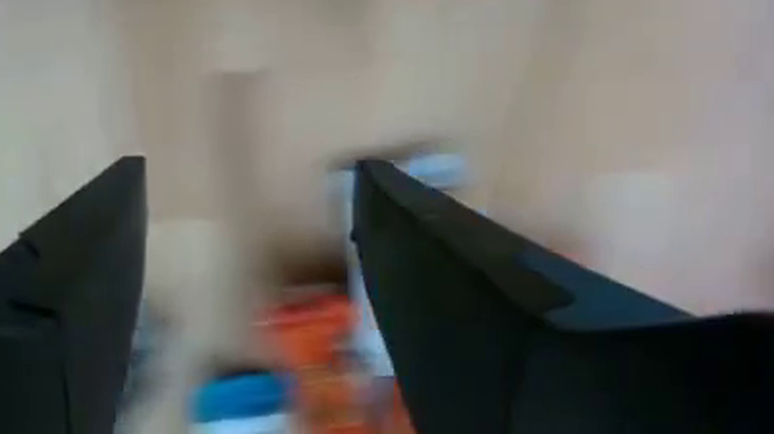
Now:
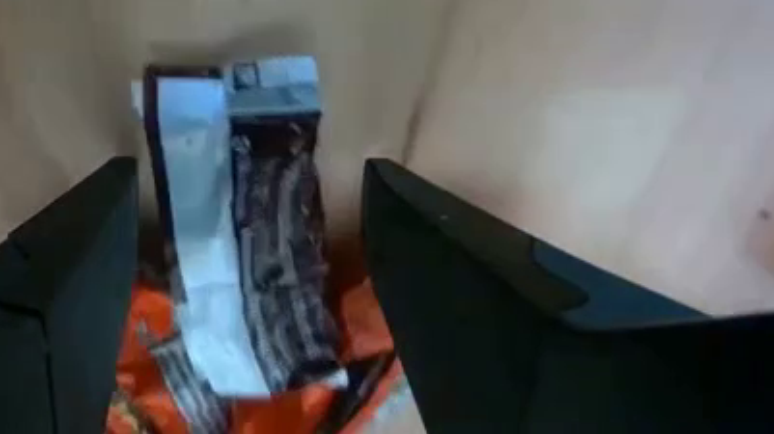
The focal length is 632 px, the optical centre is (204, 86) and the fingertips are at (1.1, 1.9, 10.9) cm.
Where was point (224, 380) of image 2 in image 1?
[384, 368]
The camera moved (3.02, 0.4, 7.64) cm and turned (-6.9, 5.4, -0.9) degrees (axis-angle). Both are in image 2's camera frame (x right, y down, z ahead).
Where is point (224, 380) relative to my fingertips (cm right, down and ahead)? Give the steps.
Match in image 1: (384, 368)
Lens distortion: small
With the camera's turn undone = (384, 368) rotated by (6.9, -5.4, 0.9) degrees = (311, 278)
Parallax in y = 278 − 380 = -102 px
Pixels from centre = 278 − 86 = 192 px
Depth = (focal length × move down − pixels from centre × move ahead) / parallax = (632 × 0.4 − 192 × 7.64) / (-102) = (252.8 − 1466.88) / (-102) = -1214.08 / (-102) = 11.9 cm
Right of the camera = (x − centre x) × depth / focal length = (224 − 204) × 11.9 / 632 = 0.4 cm
Down from the camera = (y − centre y) × depth / focal length = (380 − 86) × 11.9 / 632 = 5.5 cm
From the fingertips = (right, down, depth) − fingertips = (0.4, 5.5, 11.9) − (1.1, 1.9, 10.9) = (-0.7, 3.6, 1.0) cm
Between the fingers? no
